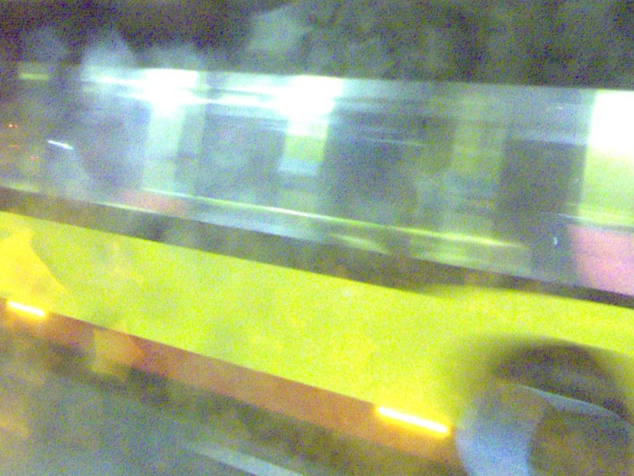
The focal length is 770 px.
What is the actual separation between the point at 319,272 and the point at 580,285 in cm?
139

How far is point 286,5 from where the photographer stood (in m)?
4.74

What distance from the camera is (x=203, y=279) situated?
492cm

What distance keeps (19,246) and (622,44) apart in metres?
4.22

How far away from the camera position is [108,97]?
7.38m

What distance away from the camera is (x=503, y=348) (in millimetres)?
4180

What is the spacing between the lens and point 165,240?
5058mm

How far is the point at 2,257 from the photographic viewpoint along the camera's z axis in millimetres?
5704

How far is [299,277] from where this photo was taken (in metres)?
4.64

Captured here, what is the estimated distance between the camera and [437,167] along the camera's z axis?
4.42m

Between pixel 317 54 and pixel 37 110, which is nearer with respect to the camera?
pixel 317 54

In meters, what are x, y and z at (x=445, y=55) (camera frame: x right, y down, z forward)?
(0.70, -0.98, 4.34)

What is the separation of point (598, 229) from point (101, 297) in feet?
10.4

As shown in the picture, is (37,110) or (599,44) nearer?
(599,44)

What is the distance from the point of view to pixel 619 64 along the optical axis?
3963 mm

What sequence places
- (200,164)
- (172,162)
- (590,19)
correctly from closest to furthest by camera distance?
(590,19) → (200,164) → (172,162)

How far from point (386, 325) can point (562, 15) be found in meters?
1.83

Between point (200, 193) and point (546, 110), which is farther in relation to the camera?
point (546, 110)

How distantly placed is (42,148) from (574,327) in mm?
6775

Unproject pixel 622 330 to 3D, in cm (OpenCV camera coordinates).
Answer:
(145, 42, 395)

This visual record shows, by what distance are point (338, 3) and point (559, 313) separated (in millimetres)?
2119

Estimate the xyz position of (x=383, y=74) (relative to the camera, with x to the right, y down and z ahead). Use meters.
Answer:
(0.38, -0.91, 4.47)

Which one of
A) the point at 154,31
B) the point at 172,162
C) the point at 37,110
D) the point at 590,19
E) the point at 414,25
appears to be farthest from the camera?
the point at 37,110
